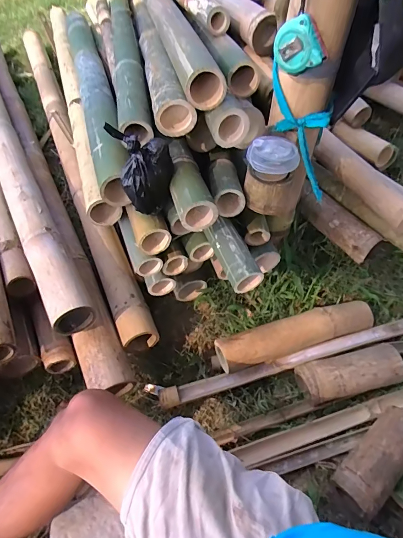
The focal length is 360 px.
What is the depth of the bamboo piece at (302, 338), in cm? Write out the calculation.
Endpoints: (217, 358), (371, 310)
Physical size ≈ 37.2 cm
Size in pixels = sqrt((371 - 217)^2 + (358 - 310)^2) = 161 px
Depth = focal length * physical size / size in pixels = 360 * 37.2 / 161 = 83.2 cm
